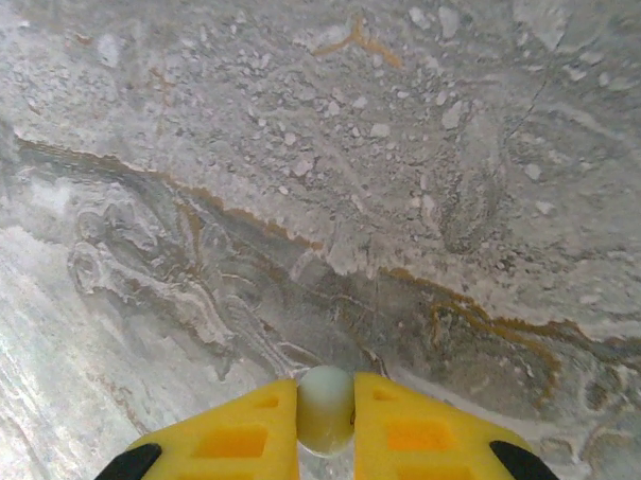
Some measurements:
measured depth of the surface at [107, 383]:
20 centimetres
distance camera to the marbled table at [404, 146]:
9 centimetres
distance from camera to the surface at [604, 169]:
7 centimetres
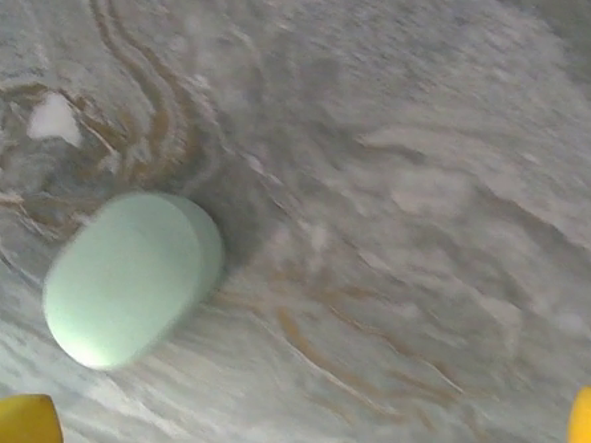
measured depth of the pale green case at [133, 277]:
16 centimetres
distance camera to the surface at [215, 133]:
17 centimetres
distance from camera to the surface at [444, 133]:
16 centimetres
